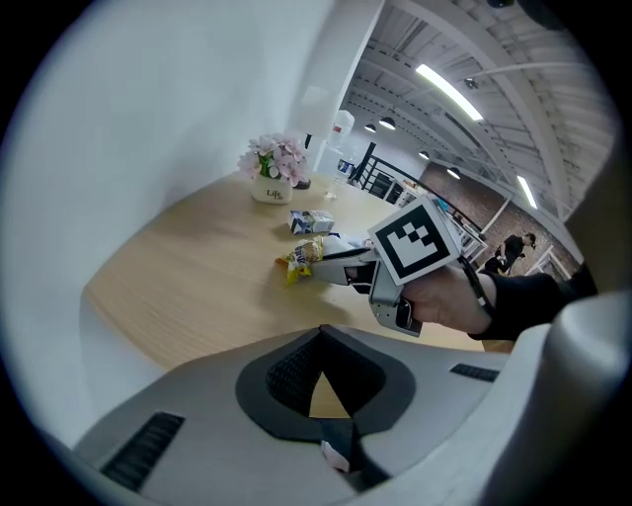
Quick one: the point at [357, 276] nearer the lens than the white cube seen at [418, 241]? nope
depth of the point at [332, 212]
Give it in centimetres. Its depth is about 52.1 centimetres.
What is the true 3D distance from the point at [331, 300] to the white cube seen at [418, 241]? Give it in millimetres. Approximately 188 millimetres.
